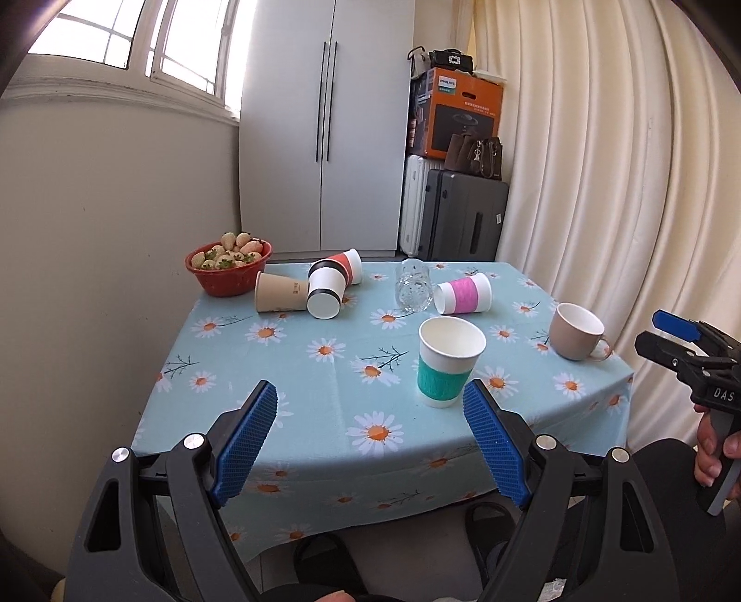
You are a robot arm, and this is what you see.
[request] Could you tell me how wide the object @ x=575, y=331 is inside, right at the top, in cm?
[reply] 9.3 cm
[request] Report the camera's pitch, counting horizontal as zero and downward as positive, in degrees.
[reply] 29°
